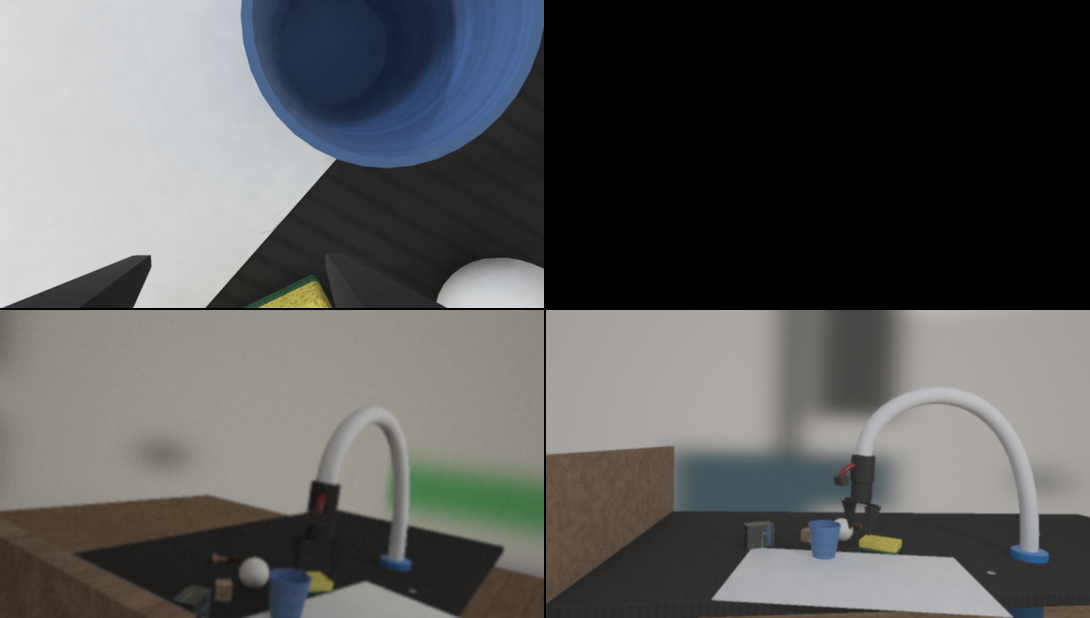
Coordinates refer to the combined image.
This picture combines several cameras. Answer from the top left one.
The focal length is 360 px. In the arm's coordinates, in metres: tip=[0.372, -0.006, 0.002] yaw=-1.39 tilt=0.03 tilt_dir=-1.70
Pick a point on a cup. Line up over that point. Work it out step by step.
Cup: pixel (390, 71)
Going straight down, the gripper lands at: (244, 206)
Offset right in the picture: about 0.070 m
Offset up in the picture: about 0.070 m
Picture right, in the arm's axes = (cos(yaw), sin(yaw)) = (cos(-1.39), sin(-1.39)) = (0.180, -0.984)
Picture up, in the arm's axes = (-sin(yaw), cos(yaw)) = (0.984, 0.180)
Move = offset right * picture right + offset up * picture up = 0.070 * (0.180, -0.984) + 0.070 * (0.984, 0.180) = (0.081, -0.056) m
New position = tip + move = (0.372, -0.006) + (0.081, -0.056) = (0.453, -0.062) m
Length of the move = sqrt(0.081^2 + (-0.056)^2) = 0.098 m
Lined up before moving (within 0.02 m)? 0.098 >= 0.02, so no
